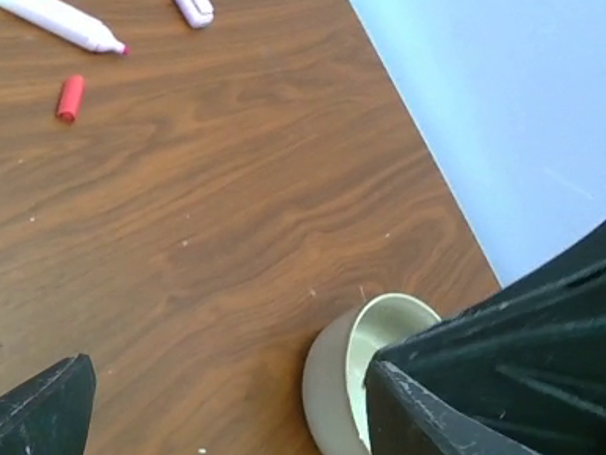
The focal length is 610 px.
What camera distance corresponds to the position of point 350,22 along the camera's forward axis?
69.1 cm

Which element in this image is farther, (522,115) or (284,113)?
(522,115)

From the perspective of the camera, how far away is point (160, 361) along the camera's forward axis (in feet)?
1.228

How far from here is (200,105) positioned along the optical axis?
0.482 metres

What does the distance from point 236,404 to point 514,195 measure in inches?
18.22

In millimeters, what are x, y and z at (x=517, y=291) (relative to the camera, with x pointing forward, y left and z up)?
(181, -62, -19)

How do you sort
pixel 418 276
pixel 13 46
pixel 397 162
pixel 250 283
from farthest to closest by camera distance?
1. pixel 397 162
2. pixel 418 276
3. pixel 250 283
4. pixel 13 46

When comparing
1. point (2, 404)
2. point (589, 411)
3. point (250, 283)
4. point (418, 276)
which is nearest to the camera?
point (2, 404)

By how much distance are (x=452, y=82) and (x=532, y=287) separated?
59.3 centimetres

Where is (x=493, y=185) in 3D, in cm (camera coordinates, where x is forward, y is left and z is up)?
(74.0, -22.2, 4.7)

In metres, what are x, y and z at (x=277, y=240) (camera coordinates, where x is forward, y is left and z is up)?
(0.485, 0.021, -0.011)

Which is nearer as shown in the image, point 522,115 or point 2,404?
point 2,404

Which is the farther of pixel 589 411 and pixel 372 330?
pixel 372 330

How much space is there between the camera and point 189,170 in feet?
1.477

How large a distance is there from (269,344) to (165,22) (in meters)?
0.267

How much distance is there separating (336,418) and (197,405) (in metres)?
0.092

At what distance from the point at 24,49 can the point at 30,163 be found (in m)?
0.083

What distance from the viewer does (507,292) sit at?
0.183 meters

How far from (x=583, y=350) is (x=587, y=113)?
55.9 centimetres

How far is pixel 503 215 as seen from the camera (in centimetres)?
74.3

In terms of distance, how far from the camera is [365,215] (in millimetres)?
576

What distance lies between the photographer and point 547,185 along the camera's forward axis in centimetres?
70.5

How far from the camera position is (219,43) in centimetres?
52.6
